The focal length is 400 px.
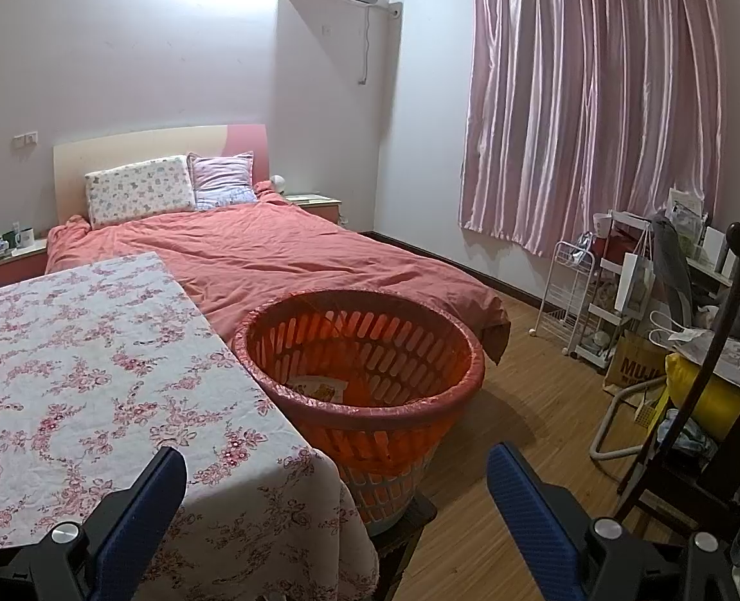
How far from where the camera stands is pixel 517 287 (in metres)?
2.63

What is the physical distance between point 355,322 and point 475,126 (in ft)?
8.06

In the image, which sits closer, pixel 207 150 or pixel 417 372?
pixel 417 372

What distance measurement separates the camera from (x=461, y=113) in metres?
2.68

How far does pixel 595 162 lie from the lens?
1915 mm

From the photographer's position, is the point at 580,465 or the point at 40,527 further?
the point at 580,465

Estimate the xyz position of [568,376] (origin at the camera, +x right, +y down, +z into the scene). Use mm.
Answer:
(976, 347, 1754)

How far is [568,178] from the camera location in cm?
213.3

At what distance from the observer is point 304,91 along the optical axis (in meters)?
2.74

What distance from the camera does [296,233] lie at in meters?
1.85

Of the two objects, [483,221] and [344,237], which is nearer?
[344,237]

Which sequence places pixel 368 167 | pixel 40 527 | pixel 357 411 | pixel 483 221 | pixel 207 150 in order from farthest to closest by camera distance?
1. pixel 368 167
2. pixel 483 221
3. pixel 207 150
4. pixel 357 411
5. pixel 40 527

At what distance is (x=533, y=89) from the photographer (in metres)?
2.14

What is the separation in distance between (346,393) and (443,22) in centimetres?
312.8

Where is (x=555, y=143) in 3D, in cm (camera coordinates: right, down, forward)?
(112.8, -97.0, 209.2)

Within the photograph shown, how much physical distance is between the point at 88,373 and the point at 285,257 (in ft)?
4.04

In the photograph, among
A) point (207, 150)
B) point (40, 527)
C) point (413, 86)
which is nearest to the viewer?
point (40, 527)

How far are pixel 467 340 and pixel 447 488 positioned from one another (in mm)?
838

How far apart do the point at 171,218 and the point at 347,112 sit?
1743 millimetres

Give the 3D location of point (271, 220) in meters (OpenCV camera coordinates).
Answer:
(-0.511, -0.427, 2.032)

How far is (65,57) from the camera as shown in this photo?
156.7 centimetres

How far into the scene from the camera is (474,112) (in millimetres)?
2502

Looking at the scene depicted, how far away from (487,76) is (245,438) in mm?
2863
